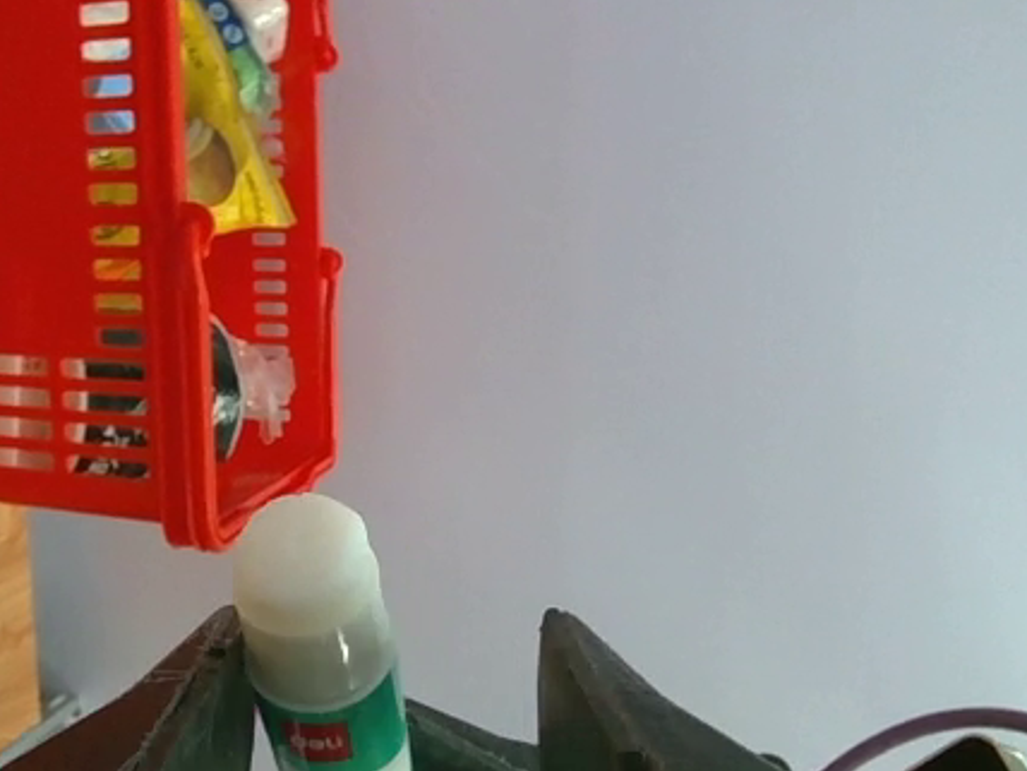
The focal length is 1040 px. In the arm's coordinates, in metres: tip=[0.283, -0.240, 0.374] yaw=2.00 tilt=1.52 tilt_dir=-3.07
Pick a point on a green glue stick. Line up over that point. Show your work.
Green glue stick: at (305, 565)
Where the gripper would land: left of the picture
Gap right in the picture ≈ -0.034 m, ignoring height (the point only appears right of the landing spot because of the viewpoint)
Gap up in the picture ≈ -0.001 m
Picture right, in the arm's axes = (cos(yaw), sin(yaw)) = (cos(2.00), sin(2.00)) = (-0.416, 0.909)
Picture up, in the arm's axes = (-sin(yaw), cos(yaw)) = (-0.909, -0.416)
Move = gap right × picture right + gap up × picture up = -0.034 × (-0.416, 0.909) + (-0.001) × (-0.909, -0.416) = (0.015, -0.030) m
New position = tip + move = (0.283, -0.240) + (0.015, -0.030) = (0.298, -0.270) m
Distance to move = √(0.015² + (-0.030)²) = 0.034 m
Lined up to begin with (within 0.02 m)? 0.034 ≥ 0.02, so no
